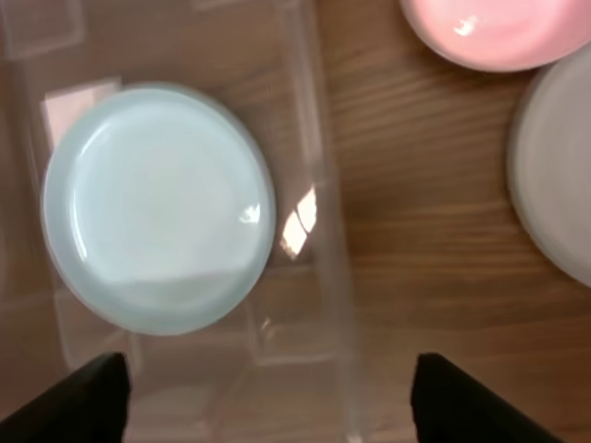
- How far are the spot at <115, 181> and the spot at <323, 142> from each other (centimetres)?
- 16.4 cm
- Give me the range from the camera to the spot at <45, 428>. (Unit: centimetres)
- 6.1 cm
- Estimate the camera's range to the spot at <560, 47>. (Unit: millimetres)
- 280 mm
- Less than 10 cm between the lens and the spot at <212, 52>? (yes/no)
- no
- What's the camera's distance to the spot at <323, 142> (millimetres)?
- 331 mm
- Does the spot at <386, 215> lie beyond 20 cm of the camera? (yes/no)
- yes
